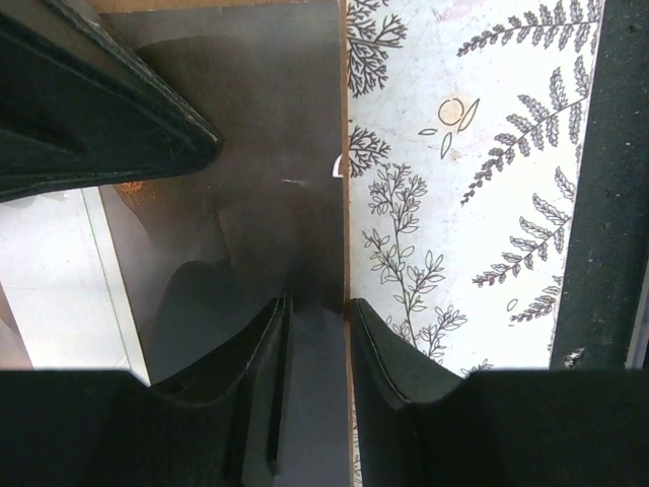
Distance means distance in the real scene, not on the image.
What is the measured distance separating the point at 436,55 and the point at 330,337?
0.322 feet

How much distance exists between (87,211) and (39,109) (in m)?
0.062

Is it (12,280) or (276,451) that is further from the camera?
(12,280)

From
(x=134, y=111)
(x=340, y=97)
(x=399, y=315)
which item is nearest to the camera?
(x=134, y=111)

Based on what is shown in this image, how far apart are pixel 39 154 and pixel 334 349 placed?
10.9 cm

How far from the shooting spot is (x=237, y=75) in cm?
12.8

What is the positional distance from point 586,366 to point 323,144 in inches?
5.39

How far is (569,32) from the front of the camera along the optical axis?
11.6 cm

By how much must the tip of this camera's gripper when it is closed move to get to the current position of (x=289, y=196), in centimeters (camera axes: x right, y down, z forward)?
(-1.0, -3.5, -0.9)

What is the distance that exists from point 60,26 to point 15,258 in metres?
0.106

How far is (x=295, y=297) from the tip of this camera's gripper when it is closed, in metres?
0.010

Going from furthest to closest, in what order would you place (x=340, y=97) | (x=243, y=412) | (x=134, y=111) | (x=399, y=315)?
(x=399, y=315) → (x=340, y=97) → (x=134, y=111) → (x=243, y=412)

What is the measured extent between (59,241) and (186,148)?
0.230ft

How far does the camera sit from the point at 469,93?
125mm

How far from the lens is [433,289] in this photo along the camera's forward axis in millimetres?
149

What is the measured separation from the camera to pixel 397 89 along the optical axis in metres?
0.127

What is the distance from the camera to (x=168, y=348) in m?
0.167

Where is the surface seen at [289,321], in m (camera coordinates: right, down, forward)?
(-0.012, 0.026, 0.149)

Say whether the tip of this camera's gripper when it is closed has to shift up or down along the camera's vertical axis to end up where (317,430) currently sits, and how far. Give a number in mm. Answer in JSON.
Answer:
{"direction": "down", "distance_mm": 55}

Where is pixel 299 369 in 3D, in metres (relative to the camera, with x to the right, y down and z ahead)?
(-0.009, 0.048, 0.164)

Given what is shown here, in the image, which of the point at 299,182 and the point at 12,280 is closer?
the point at 299,182

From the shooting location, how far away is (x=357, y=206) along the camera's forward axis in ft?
0.462

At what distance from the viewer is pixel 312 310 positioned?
15.4 cm

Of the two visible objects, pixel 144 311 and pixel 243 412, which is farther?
pixel 144 311

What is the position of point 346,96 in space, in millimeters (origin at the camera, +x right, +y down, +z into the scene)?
(6, -43, 129)

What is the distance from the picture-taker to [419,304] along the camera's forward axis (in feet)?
0.497

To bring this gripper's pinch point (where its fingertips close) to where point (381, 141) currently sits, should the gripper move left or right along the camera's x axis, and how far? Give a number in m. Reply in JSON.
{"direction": "right", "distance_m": 0.019}
